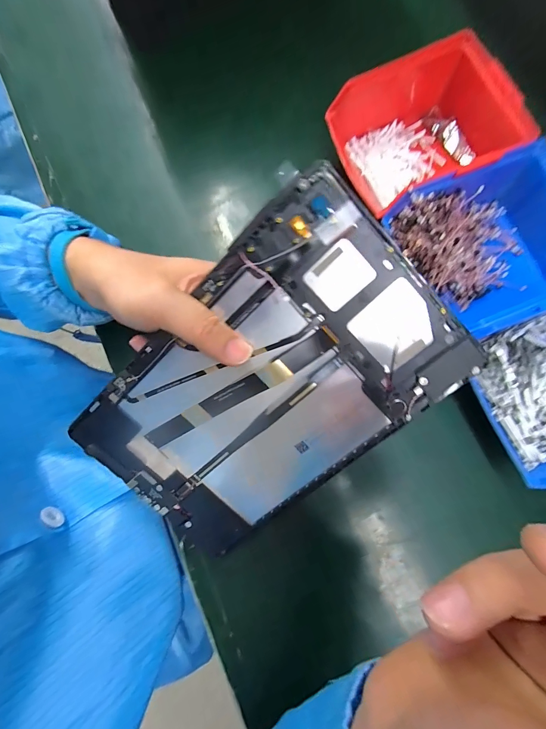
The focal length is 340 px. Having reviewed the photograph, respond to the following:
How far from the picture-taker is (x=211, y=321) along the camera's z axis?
0.640ft

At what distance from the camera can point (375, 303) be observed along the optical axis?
19.6 cm

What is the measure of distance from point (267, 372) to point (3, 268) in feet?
0.628

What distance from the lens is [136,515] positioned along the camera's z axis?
0.332 meters

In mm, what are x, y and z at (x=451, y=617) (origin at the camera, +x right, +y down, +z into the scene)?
(54, 77, 102)

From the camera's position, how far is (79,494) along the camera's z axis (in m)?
0.314

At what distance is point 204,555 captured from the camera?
1.019ft

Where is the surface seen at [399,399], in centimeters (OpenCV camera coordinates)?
(7.9, 2.2, 21.1)

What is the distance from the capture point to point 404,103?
0.344 meters

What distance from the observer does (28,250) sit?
0.232 meters

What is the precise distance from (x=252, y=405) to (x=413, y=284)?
122mm

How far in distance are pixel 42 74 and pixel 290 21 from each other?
1.053 m

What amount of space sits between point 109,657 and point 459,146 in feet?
1.730

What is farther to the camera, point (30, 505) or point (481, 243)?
point (481, 243)

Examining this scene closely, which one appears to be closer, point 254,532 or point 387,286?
point 387,286

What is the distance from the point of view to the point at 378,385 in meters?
0.212

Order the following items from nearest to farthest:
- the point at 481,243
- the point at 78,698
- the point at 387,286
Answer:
the point at 387,286, the point at 78,698, the point at 481,243

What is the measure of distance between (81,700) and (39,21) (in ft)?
2.232

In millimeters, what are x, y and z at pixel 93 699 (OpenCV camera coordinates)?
(-115, 214, 216)

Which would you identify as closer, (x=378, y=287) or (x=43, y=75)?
(x=378, y=287)

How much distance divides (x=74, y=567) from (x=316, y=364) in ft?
0.858

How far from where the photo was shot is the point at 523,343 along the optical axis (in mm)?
287

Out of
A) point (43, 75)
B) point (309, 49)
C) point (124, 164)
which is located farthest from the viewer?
point (309, 49)
